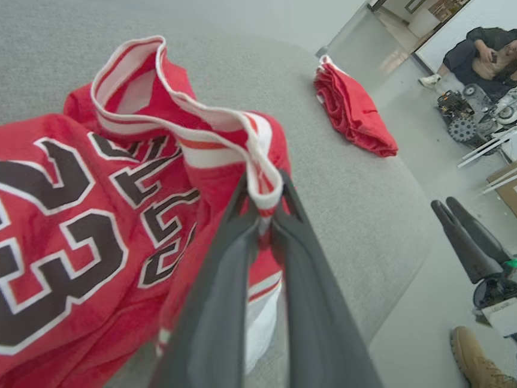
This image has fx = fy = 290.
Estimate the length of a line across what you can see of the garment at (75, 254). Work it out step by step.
Real span: about 14.5 cm
Edges: (12, 123), (126, 360)
Span in the image = sqrt((126 - 12)^2 + (360 - 123)^2) = 263 px
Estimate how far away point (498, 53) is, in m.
2.736
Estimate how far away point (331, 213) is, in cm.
34.9
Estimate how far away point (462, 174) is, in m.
2.226
